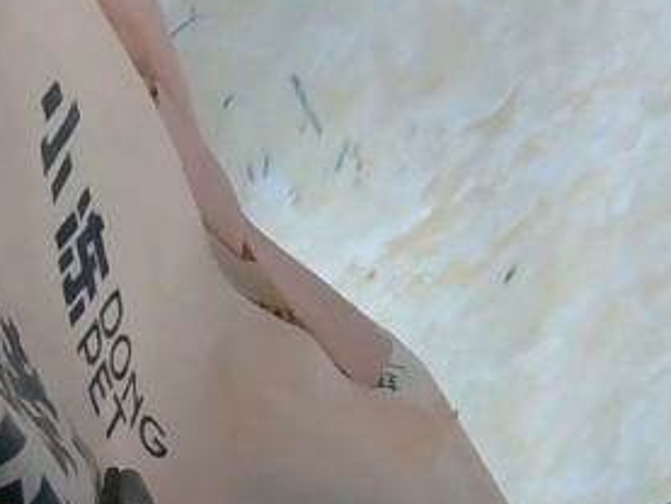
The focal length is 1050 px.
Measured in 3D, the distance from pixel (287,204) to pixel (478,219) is 9.5 cm.
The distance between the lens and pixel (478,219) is 40.1 cm.
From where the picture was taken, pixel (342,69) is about 32.2 cm away.
